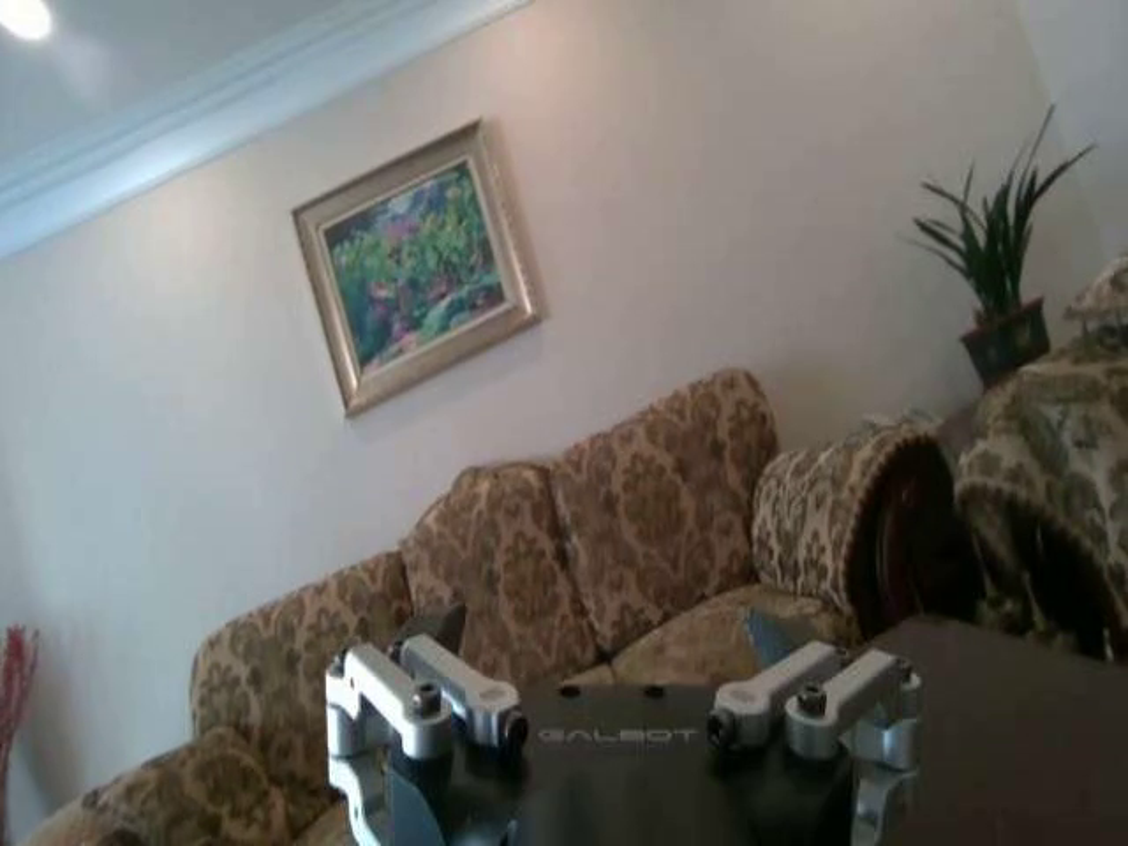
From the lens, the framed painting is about 2.22 metres away.
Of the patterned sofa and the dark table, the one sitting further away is the patterned sofa.
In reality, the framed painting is 0.80 metres wide.
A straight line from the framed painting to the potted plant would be 2.11 metres long.
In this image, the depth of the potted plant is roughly 1.99 metres.
